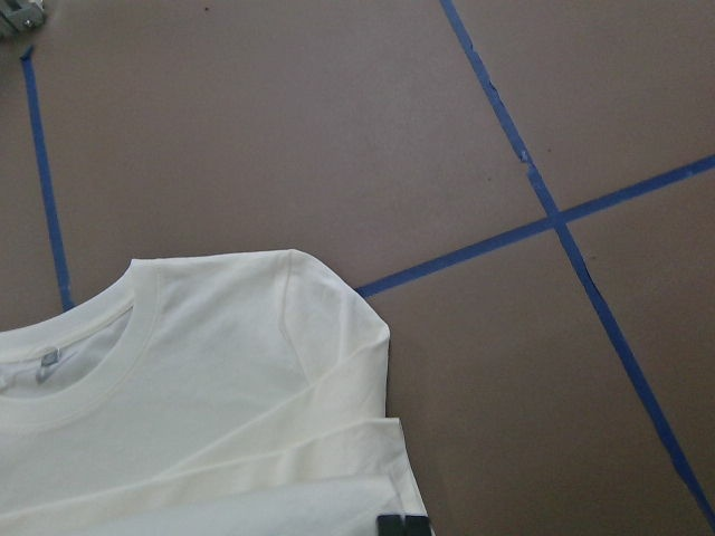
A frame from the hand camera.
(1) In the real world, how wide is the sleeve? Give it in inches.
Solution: 2.5 in
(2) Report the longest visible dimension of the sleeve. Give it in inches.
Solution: 3.9 in
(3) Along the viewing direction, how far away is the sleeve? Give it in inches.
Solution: 15.5 in
